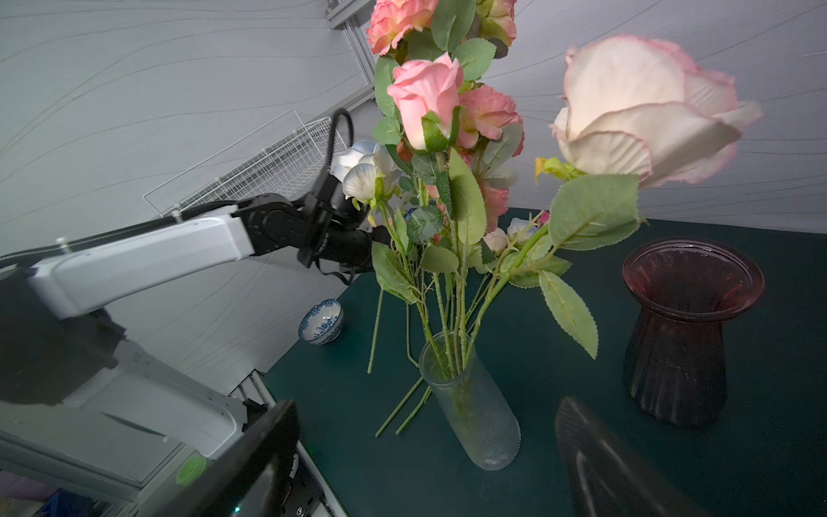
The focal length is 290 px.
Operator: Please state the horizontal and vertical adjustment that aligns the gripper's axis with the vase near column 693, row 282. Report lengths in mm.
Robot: right by 280 mm and down by 72 mm
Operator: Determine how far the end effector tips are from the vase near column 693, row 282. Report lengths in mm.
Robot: approx. 349 mm
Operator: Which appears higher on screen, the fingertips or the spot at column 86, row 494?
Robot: the fingertips
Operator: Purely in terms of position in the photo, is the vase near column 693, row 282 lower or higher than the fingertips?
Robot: higher
